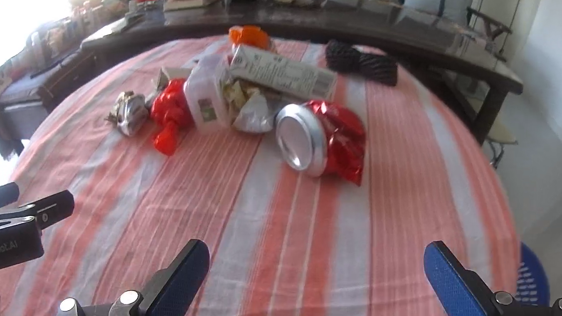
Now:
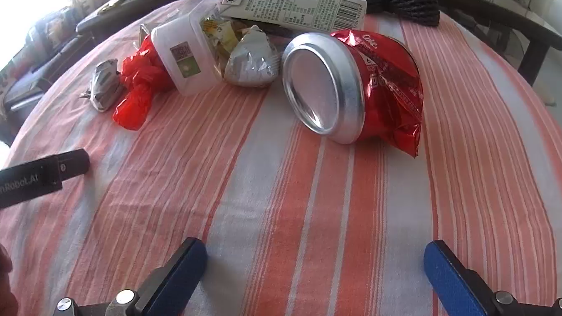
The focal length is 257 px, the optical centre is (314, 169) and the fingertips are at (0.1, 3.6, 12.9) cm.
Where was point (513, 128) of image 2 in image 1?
[441, 165]
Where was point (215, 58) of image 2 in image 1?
[227, 109]
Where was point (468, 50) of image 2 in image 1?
[416, 104]
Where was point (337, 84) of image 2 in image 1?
[310, 140]
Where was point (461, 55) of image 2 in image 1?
[409, 109]
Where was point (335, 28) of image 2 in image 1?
[312, 94]
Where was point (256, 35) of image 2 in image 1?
[259, 98]
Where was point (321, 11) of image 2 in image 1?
[303, 79]
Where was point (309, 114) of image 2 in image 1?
[292, 157]
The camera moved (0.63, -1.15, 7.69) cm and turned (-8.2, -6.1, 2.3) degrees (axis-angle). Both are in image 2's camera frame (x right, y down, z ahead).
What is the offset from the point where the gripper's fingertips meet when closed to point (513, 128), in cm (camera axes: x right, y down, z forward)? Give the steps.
Match in image 1: (441, 165)
Lens distortion: too large to triangulate
Estimated depth ≈ 15.1 cm
Right of the camera ≈ 15.3 cm
Down from the camera ≈ -3.2 cm
From the fingertips = (right, down, depth) − fingertips = (15.3, -3.2, 15.1) − (0.1, 3.6, 12.9) = (15.2, -6.8, 2.2) cm
Is that point where the fingertips would close? no
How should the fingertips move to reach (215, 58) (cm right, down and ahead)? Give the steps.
Match in image 1: (227, 109)
Lens distortion: too large to triangulate
Estimated depth ≈ 15.0 cm
Right of the camera ≈ -6.5 cm
Down from the camera ≈ -7.3 cm
From the fingertips = (right, down, depth) − fingertips = (-6.5, -7.3, 15.0) − (0.1, 3.6, 12.9) = (-6.6, -10.9, 2.1) cm
Is that point where the fingertips would close? no
